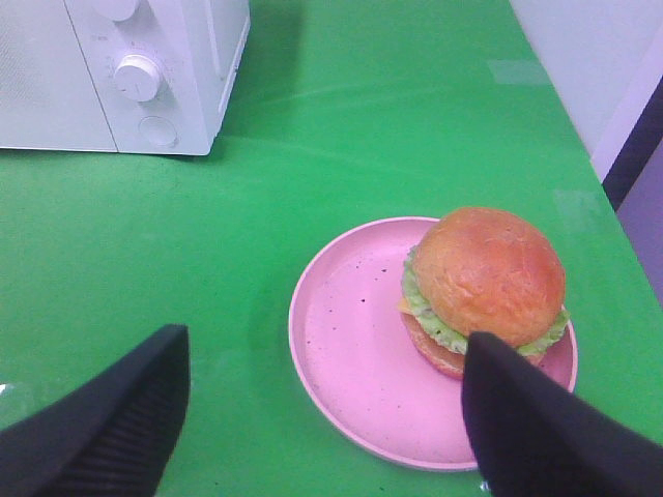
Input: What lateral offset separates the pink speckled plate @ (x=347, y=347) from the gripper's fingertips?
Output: right by 1.7cm
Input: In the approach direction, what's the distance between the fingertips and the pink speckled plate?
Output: about 24.1cm
